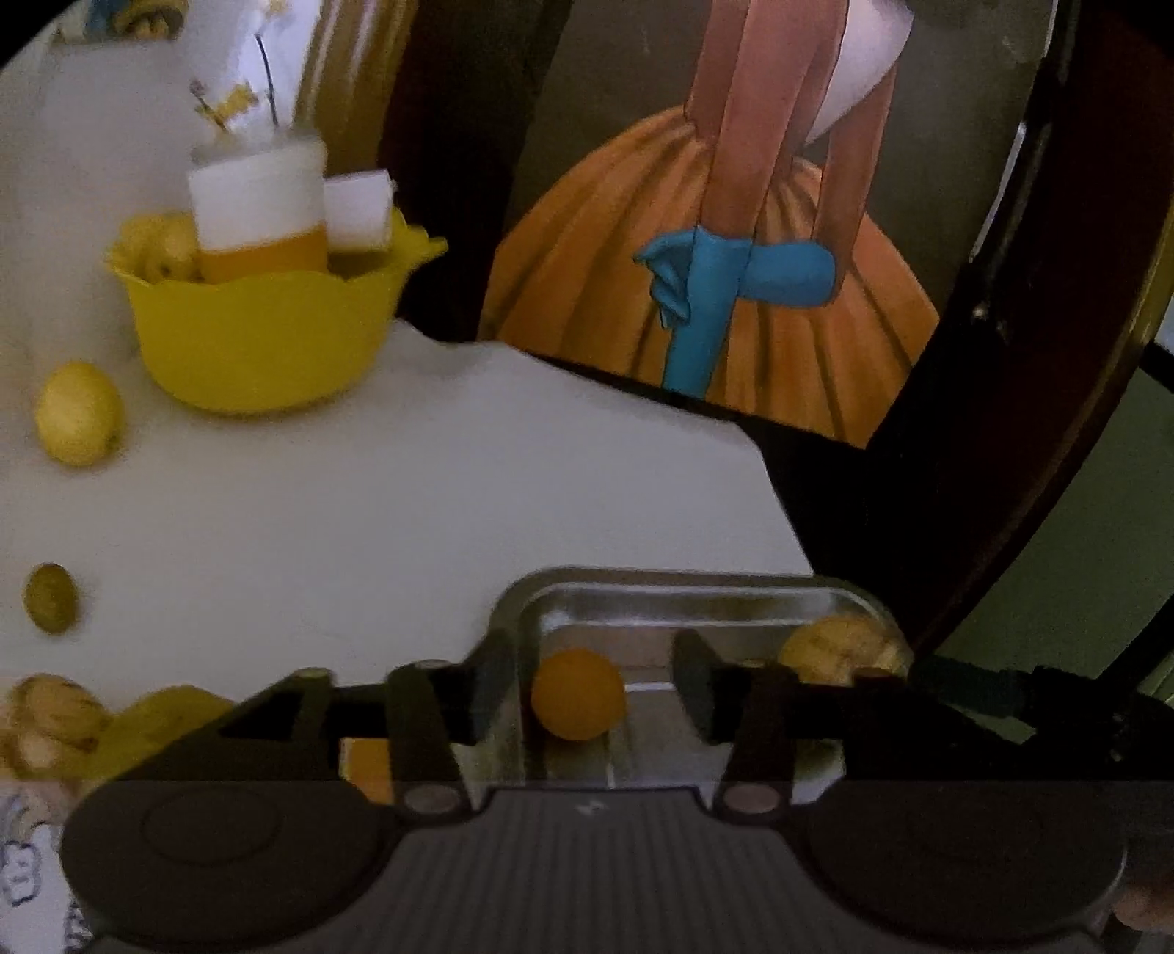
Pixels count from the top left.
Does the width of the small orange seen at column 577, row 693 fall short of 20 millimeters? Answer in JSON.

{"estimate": false}

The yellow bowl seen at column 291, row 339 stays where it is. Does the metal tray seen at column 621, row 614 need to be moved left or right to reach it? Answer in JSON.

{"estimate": "left"}

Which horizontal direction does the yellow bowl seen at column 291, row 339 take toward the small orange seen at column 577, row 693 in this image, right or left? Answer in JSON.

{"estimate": "right"}

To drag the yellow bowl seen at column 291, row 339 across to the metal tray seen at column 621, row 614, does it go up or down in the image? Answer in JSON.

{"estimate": "down"}

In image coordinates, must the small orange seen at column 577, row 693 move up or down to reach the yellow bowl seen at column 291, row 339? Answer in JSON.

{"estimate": "up"}

